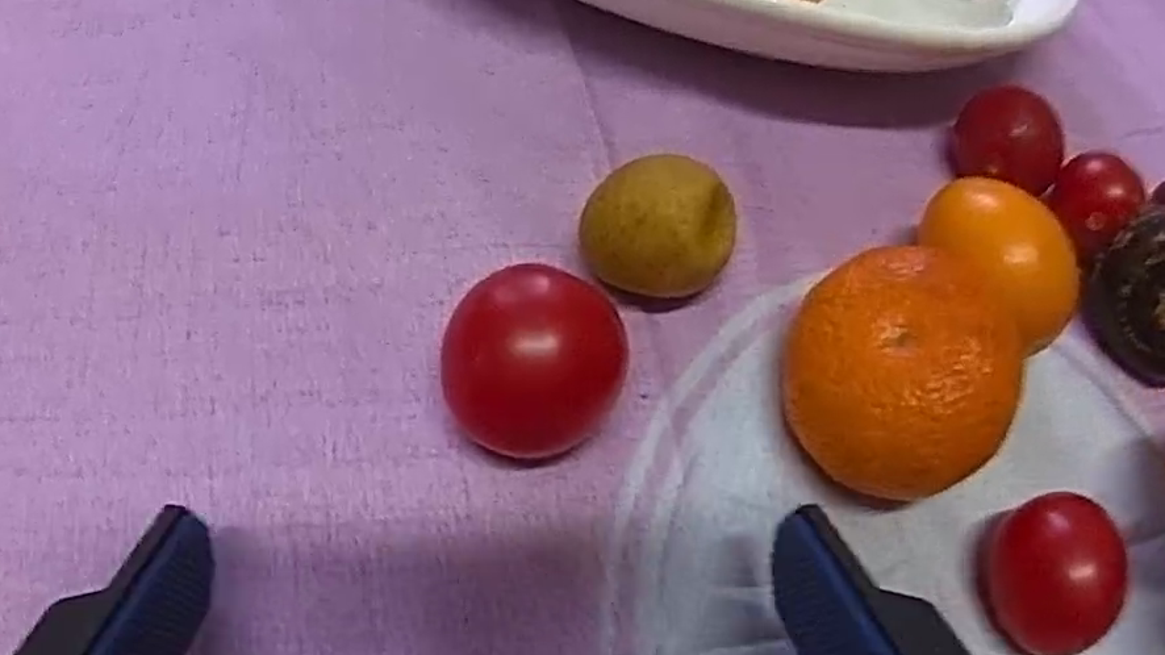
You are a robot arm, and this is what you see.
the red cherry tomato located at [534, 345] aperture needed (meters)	0.029
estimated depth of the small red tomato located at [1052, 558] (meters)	0.109
